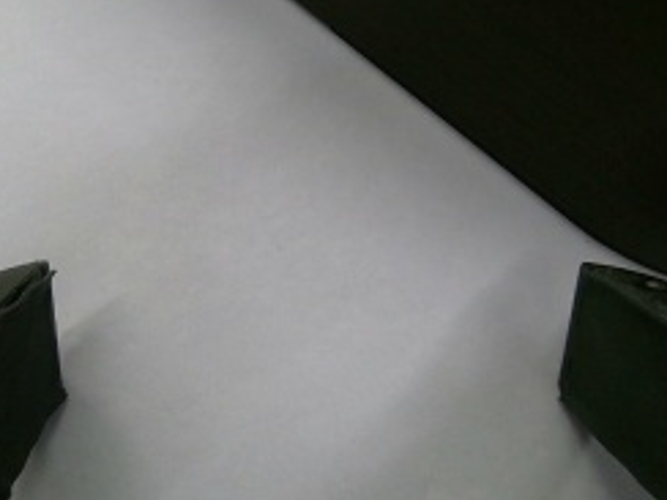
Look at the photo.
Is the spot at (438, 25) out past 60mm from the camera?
yes
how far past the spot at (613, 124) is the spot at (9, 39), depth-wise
31mm
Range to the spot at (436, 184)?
127mm
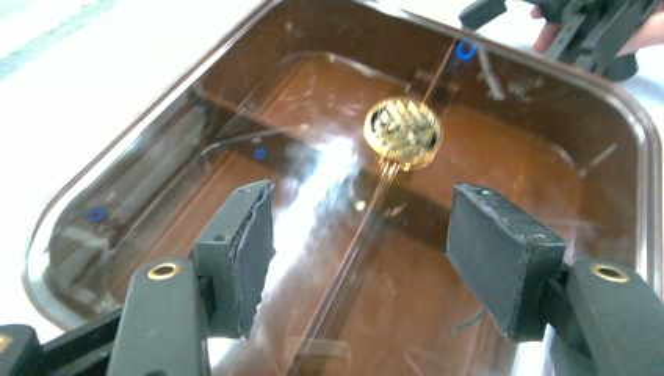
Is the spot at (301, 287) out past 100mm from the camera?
yes
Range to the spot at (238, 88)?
238mm
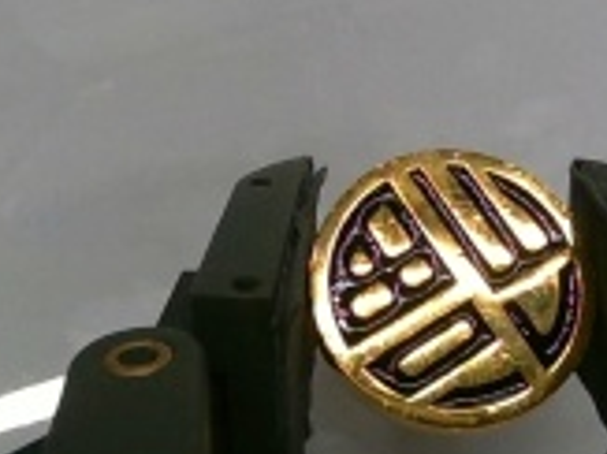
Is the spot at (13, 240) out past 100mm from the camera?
yes
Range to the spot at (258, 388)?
78mm
